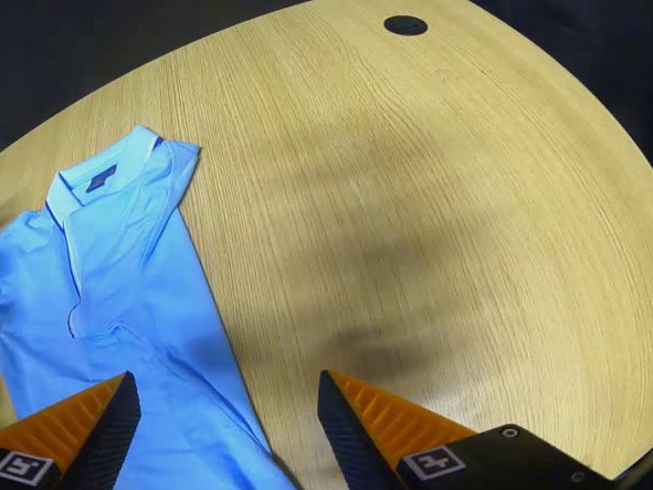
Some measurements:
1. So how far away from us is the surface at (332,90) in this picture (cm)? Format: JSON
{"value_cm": 32}
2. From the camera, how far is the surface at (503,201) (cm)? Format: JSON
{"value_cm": 24}
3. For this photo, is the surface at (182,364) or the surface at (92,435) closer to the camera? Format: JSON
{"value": "surface at (92,435)"}
